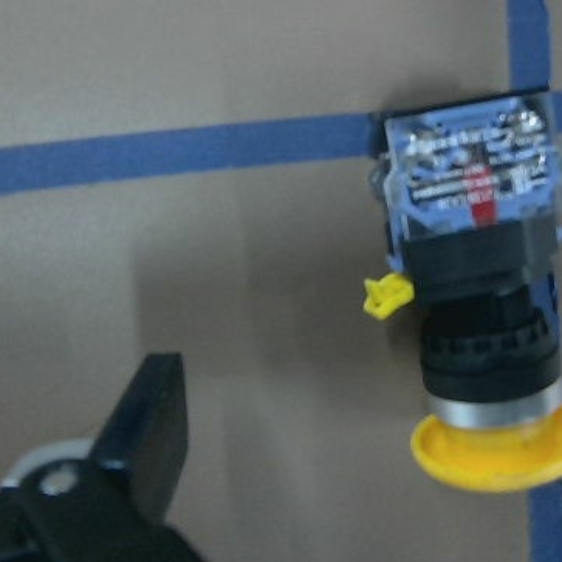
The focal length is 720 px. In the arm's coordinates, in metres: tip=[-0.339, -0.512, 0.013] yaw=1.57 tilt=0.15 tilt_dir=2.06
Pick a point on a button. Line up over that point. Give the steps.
Button: pixel (476, 277)
Spot straight below the gripper: (389, 351)
Offset right in the picture ≈ 0.013 m
Offset up in the picture ≈ 0.025 m
Picture right, in the arm's axes = (cos(yaw), sin(yaw)) = (cos(1.57), sin(1.57)) = (0.001, 1.000)
Picture up, in the arm's axes = (-sin(yaw), cos(yaw)) = (-1.000, 0.001)
Move = offset right · picture right + offset up · picture up = 0.013 · (0.001, 1.000) + 0.025 · (-1.000, 0.001) = (-0.025, 0.013) m
Target = tip + move = (-0.339, -0.512) + (-0.025, 0.013) = (-0.364, -0.499) m
Length of the move = √((-0.025)² + 0.013²) = 0.028 m
Lined up before moving (within 0.02 m)? 0.028 ≥ 0.02, so no
